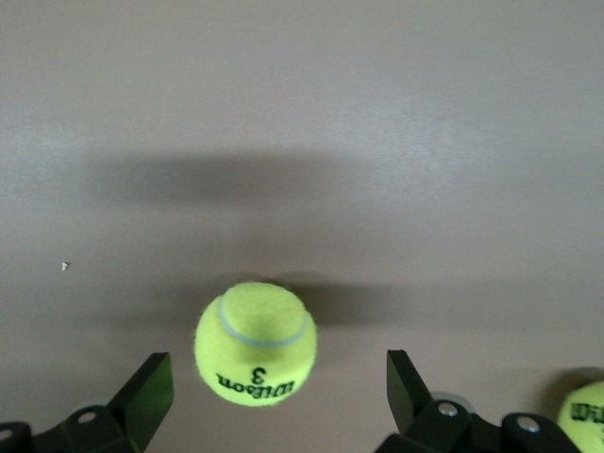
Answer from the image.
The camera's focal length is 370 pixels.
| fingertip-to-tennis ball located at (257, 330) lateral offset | Left 0.013 metres. |
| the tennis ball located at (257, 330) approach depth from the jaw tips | 0.025 metres. |
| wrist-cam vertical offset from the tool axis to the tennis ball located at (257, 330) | Up 0.004 metres. |
